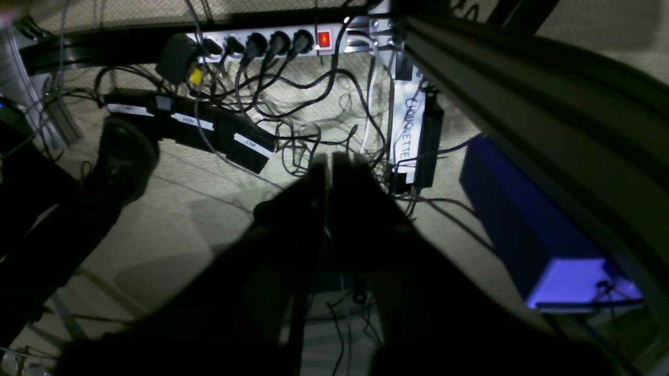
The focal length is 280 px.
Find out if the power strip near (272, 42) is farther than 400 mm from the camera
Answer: Yes
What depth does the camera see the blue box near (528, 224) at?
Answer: 167 mm
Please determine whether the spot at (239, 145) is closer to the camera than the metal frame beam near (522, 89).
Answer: No
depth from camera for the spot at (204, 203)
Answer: 920 mm
